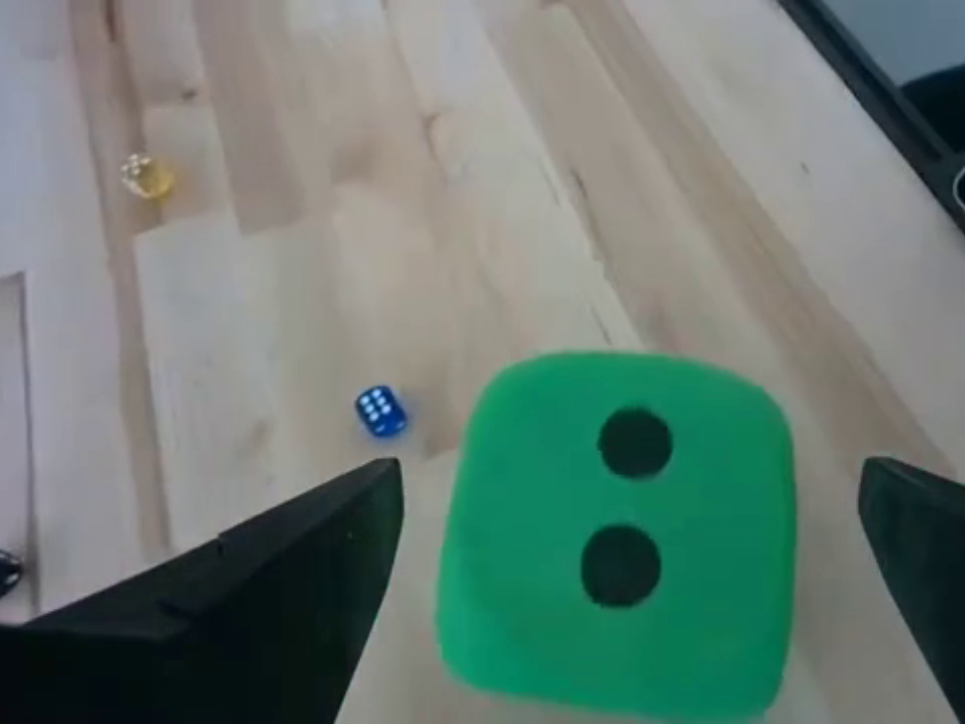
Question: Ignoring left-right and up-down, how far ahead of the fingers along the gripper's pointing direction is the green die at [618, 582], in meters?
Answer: Around 0.015 meters to go.

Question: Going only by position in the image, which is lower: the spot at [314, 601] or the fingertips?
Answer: The spot at [314, 601] is lower in the image.

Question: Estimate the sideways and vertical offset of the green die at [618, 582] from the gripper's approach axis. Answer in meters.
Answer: You'd move 0.002 meters to the left and 0.032 meters down.

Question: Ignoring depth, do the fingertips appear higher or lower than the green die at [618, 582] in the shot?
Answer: The fingertips are higher in the shot.

